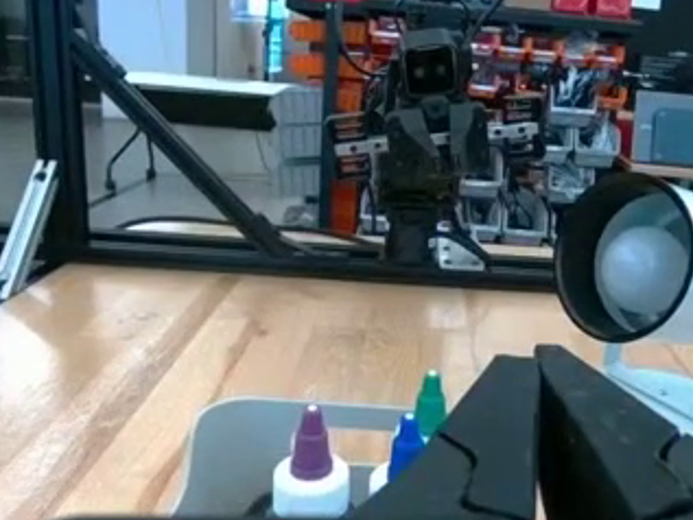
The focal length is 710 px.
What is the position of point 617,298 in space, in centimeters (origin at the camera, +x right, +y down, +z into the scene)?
(17.8, 2.5, 44.4)

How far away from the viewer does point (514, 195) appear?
86.36 inches

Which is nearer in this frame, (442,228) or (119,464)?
(119,464)

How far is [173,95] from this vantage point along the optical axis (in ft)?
12.727

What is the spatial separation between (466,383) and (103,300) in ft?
1.154

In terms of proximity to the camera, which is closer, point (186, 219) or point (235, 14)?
point (186, 219)

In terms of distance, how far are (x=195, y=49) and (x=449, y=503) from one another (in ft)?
17.125

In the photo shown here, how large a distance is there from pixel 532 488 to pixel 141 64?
5335 millimetres

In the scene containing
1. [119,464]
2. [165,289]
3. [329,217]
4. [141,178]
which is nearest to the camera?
[119,464]

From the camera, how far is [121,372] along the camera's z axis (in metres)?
0.557

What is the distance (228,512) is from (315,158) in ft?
7.835

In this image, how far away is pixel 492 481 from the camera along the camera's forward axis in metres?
0.063

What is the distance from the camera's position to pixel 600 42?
208.9cm

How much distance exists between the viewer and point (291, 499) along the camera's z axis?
253mm

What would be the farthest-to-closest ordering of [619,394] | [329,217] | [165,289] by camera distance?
[329,217], [165,289], [619,394]

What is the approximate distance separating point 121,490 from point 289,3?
8.158 feet

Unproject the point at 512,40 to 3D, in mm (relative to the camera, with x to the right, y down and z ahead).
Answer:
(513, -678, 2122)

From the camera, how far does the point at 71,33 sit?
2.377 ft

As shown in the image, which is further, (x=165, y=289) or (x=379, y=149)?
(x=165, y=289)

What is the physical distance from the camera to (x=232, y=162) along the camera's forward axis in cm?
375.8

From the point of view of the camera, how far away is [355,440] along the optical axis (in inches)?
18.37

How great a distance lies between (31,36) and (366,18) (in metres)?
1.898

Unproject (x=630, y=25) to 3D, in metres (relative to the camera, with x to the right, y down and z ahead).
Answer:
(0.856, -0.712, 2.018)
